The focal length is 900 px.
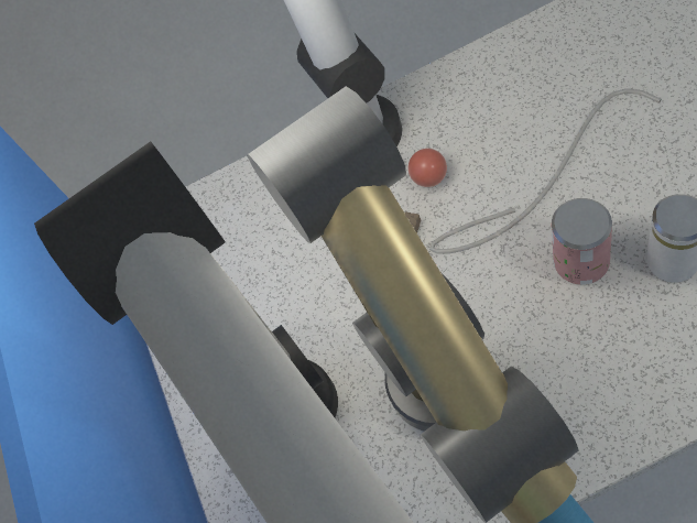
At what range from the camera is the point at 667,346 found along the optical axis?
3.759 feet

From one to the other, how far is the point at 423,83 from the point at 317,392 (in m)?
0.534

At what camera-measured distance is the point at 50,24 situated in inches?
105.34

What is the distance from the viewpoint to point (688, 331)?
1.148 metres

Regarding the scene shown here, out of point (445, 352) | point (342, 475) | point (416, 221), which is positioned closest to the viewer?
point (342, 475)

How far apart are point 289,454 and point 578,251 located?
2.300 ft

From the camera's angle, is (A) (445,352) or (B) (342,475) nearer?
(B) (342,475)

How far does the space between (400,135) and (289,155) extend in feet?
1.944

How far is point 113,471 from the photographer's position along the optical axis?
3.235 ft

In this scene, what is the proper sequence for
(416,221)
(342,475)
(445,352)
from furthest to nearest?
(416,221) → (445,352) → (342,475)

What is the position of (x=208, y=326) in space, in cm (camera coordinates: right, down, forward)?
(-8.5, 3.9, 54.8)

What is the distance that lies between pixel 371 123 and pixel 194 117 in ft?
5.443

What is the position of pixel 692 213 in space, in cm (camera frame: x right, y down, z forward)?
(41.4, -5.8, 108.8)

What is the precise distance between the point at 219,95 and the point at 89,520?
168.9 centimetres

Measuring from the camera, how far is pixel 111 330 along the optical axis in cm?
124.0

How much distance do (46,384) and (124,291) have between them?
15.46 inches

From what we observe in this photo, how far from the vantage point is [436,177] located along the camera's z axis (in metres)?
1.293

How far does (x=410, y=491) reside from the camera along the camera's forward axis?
3.726ft

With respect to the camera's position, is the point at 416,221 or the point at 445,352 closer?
the point at 445,352

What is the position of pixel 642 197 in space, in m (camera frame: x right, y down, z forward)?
(0.406, -0.088, 1.246)

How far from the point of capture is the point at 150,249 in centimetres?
57.6

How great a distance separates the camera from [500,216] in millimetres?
1277
